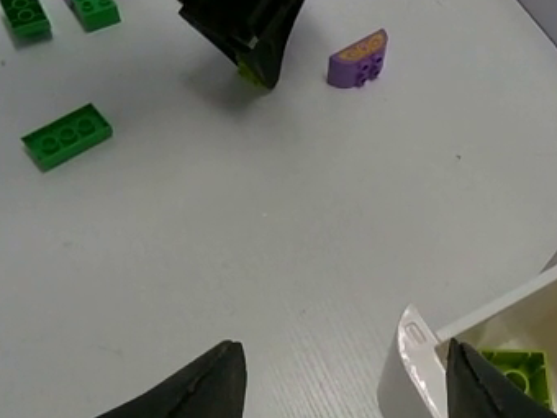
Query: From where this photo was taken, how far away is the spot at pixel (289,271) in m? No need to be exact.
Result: 0.50 metres
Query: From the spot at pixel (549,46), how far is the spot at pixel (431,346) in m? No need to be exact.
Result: 0.51 metres
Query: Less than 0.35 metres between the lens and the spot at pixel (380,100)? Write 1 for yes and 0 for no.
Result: 0
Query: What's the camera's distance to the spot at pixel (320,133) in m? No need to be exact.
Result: 0.58 metres
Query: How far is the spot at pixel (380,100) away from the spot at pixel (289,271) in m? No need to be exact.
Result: 0.20 metres
